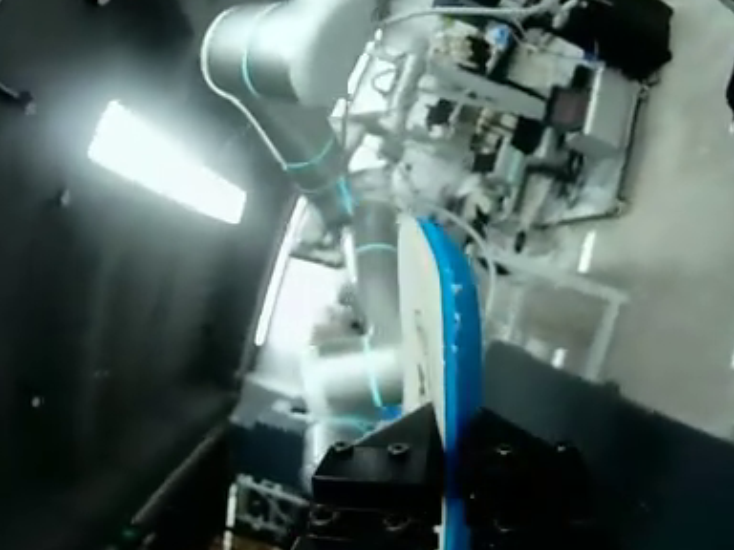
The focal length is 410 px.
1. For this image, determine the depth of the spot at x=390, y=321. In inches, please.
20.4
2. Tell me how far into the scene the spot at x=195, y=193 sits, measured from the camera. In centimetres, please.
267.4
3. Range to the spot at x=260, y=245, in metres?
5.162
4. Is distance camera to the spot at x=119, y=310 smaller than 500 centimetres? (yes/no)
yes
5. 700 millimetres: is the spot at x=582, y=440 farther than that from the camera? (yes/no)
no
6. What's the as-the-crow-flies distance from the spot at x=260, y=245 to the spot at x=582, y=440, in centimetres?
508.9
